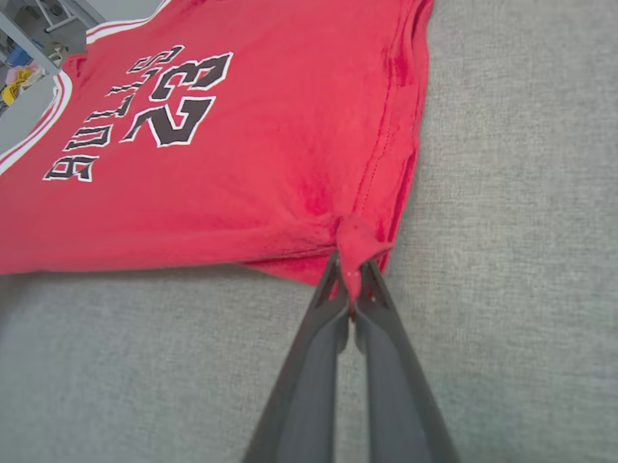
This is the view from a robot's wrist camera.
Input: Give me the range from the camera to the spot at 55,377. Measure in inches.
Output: 8.2
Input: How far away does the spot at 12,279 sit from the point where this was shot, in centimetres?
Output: 27.0
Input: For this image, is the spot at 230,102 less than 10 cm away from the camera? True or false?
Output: false
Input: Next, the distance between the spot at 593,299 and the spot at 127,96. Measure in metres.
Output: 0.344
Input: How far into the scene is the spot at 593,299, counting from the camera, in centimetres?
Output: 9.8
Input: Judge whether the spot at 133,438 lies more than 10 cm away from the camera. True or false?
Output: true
